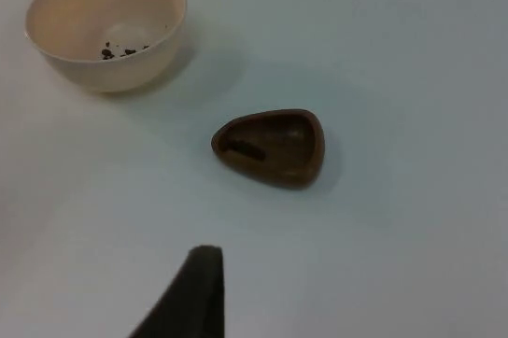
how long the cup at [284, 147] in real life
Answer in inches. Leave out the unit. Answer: 3.7
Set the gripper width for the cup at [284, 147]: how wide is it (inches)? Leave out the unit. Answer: 2.5
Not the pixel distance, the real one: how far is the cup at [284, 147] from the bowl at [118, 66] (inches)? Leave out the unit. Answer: 6.2
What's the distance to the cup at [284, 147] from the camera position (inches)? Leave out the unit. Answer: 19.4
